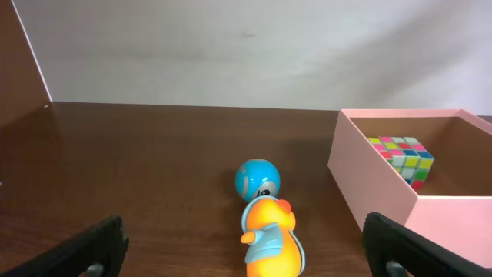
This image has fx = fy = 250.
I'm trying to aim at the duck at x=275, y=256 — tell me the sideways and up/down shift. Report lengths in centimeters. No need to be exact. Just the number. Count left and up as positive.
(-3, -12)
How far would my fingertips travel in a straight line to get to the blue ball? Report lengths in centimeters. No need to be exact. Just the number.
22
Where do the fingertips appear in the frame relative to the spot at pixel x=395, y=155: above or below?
below
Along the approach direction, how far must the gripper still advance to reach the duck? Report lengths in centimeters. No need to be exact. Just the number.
8
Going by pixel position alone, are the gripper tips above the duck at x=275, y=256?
yes
